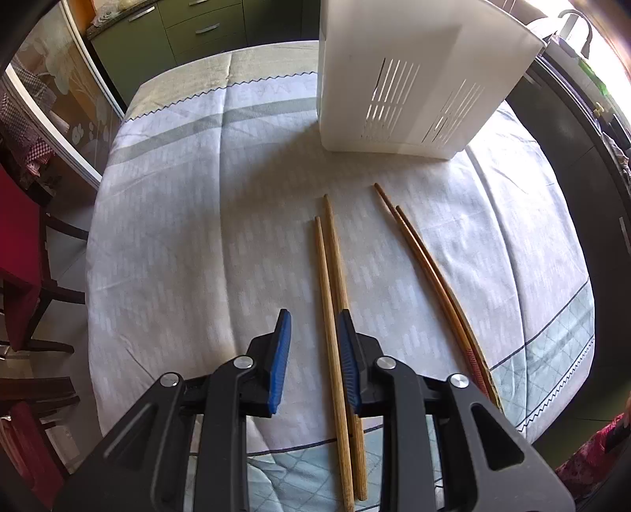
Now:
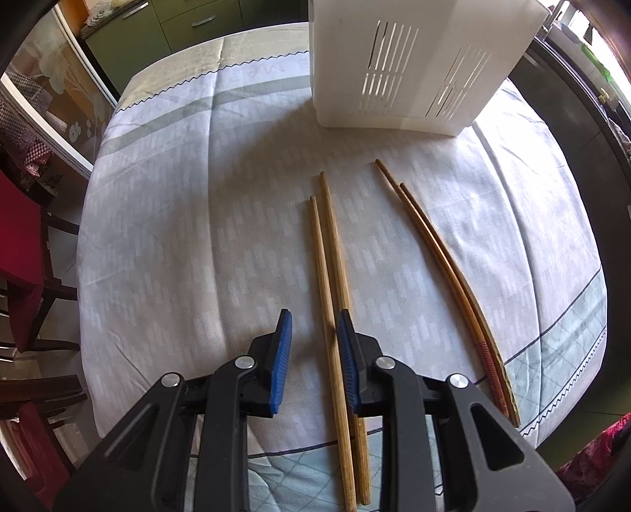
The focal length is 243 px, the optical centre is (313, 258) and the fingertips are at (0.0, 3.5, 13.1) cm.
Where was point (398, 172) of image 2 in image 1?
[394, 195]
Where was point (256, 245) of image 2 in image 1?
[265, 259]
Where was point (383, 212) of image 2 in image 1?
[380, 232]
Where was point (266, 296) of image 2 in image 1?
[274, 306]
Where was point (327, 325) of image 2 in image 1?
[328, 333]
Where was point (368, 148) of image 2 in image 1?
[367, 172]
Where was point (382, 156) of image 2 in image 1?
[380, 180]
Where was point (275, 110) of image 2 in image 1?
[283, 132]
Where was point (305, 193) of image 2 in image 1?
[310, 213]
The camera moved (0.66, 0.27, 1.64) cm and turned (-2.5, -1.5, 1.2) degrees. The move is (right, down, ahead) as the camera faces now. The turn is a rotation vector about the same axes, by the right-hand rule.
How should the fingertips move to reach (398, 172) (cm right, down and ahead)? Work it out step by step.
Same point in image 1: (394, 195)
Lens distortion: small
With the camera's turn undone = (394, 195) rotated by (2.5, 1.5, -1.2) degrees = (401, 181)
Parallax in y = 181 - 172 = 9 px, too small to triangulate
Estimated depth ≈ 15.6 cm
Right of the camera ≈ 6.0 cm
Down from the camera ≈ -6.0 cm
From the fingertips = (right, down, depth) - fingertips = (6.0, -6.0, 15.6) - (0.0, 3.5, 13.1) = (6.0, -9.5, 2.5) cm
If I closed now, would that point be between the fingertips? no
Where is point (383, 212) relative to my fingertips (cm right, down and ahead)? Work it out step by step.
Same point in image 1: (380, 232)
Lens distortion: small
With the camera's turn undone = (380, 232) rotated by (2.5, 1.5, -1.2) degrees = (387, 219)
Parallax in y = 219 - 212 = 7 px, too small to triangulate
Estimated depth ≈ 14.9 cm
Right of the camera ≈ 4.5 cm
Down from the camera ≈ -2.9 cm
From the fingertips = (right, down, depth) - fingertips = (4.5, -2.9, 14.9) - (0.0, 3.5, 13.1) = (4.5, -6.4, 1.8) cm
If I closed now, would that point be between the fingertips? no
